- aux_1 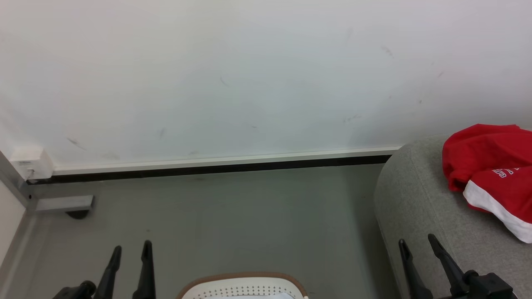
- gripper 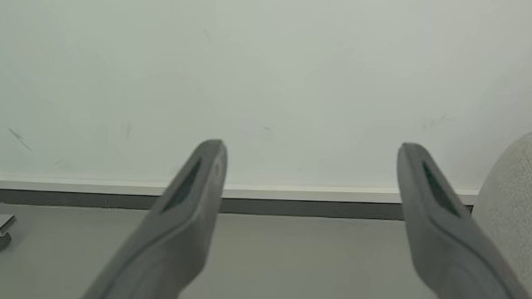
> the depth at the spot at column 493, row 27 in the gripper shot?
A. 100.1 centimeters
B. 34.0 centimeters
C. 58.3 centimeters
C
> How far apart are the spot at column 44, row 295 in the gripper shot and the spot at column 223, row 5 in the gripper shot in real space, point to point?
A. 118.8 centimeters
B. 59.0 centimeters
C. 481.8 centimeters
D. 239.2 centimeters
B
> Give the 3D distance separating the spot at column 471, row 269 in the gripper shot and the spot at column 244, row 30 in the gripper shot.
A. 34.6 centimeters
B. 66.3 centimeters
B
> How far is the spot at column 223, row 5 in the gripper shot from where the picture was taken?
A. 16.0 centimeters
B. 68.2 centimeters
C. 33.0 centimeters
B
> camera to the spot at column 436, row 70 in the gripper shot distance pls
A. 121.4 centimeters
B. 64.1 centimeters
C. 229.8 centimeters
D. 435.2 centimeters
B
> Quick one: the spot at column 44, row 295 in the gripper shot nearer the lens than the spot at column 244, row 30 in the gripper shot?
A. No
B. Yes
A
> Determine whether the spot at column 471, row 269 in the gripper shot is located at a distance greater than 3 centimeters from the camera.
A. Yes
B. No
A
